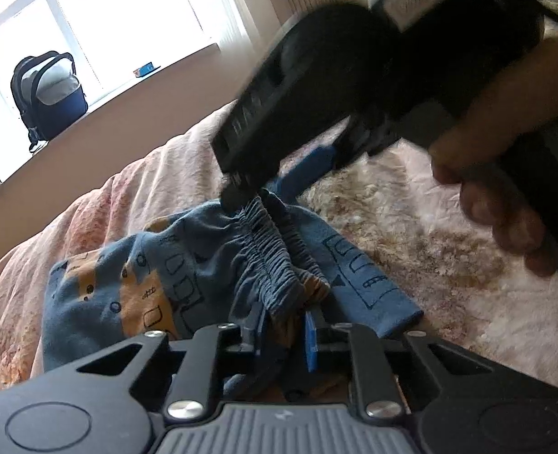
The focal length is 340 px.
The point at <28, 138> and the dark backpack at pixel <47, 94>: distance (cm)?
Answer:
I'd say 30.4 cm.
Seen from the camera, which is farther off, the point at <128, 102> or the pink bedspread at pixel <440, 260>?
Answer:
I think the point at <128, 102>.
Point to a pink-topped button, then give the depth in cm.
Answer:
I can't answer that: there isn't a pink-topped button in the photo.
